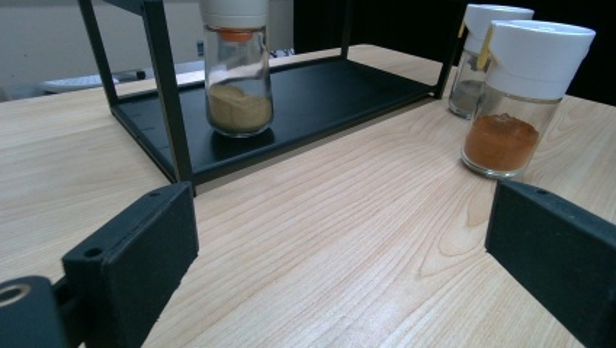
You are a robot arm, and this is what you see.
pixel (x=510, y=16) behind pixel (x=407, y=312) (depth) - 15.8 centimeters
pixel (x=365, y=267) observed depth - 20.5 centimeters
range to pixel (x=410, y=41) - 112.4 centimeters
pixel (x=503, y=109) camera depth - 26.6 centimeters
distance camera to pixel (x=157, y=218) - 7.2 centimeters
pixel (x=180, y=222) depth (from camera) - 8.3 centimeters
